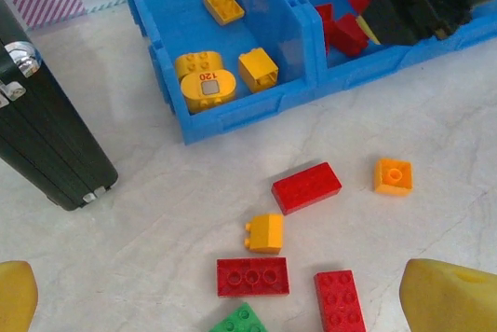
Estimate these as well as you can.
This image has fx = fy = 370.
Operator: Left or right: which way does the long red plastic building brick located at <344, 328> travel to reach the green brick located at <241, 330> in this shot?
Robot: left
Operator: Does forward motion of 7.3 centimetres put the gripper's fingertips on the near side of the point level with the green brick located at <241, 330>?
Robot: yep
